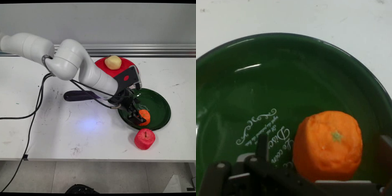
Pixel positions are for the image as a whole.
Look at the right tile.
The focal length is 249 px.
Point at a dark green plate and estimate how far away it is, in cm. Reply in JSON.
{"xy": [252, 80], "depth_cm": 27.0}
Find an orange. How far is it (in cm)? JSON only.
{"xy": [328, 144], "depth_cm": 19.4}
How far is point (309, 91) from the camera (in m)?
0.267
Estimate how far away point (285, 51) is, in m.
0.272
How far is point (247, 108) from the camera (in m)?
0.258
